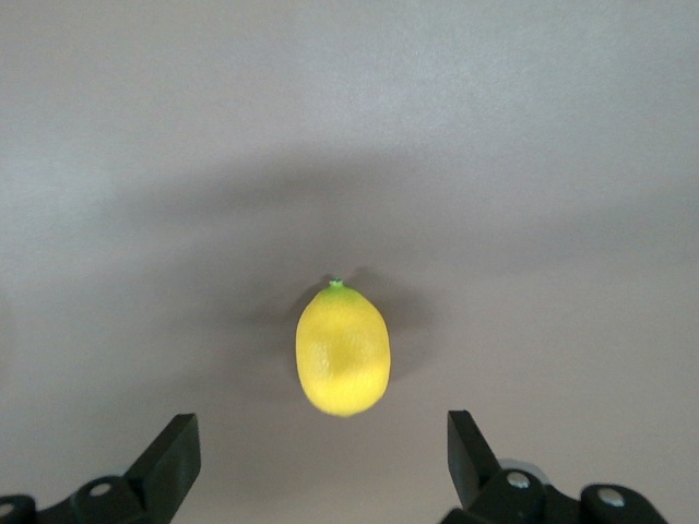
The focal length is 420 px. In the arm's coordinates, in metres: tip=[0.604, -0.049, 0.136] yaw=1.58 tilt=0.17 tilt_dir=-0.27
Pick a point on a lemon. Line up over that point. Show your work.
Lemon: pixel (343, 354)
Spot straight below the gripper: (338, 328)
Error right in the picture ≈ 0.003 m
Error up in the picture ≈ -0.013 m
Picture right, in the arm's axes = (cos(yaw), sin(yaw)) = (cos(1.58), sin(1.58)) = (-0.009, 1.000)
Picture up, in the arm's axes = (-sin(yaw), cos(yaw)) = (-1.000, -0.009)
Move = error right × picture right + error up × picture up = 0.003 × (-0.009, 1.000) + (-0.013) × (-1.000, -0.009) = (0.013, 0.003) m
New position = tip + move = (0.604, -0.049) + (0.013, 0.003) = (0.617, -0.046) m
Length of the move = √(0.013² + 0.003²) = 0.013 m
Already lined up (within 0.02 m)? 0.013 < 0.02, so yes
